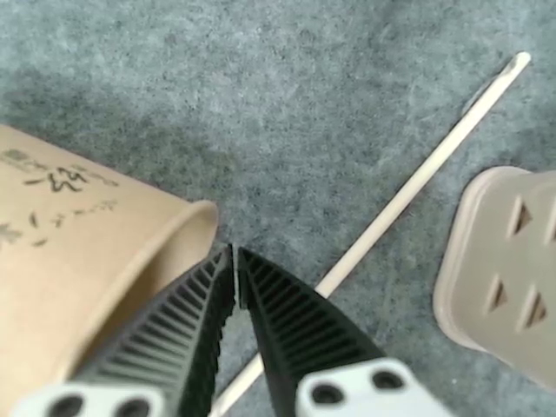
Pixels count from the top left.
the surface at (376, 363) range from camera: 7.4cm.
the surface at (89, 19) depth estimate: 14.3cm.
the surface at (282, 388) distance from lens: 7.7cm.
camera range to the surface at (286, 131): 15.1cm.
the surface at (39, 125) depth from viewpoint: 14.3cm.
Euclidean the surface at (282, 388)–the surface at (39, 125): 12.8cm.
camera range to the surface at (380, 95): 15.4cm.
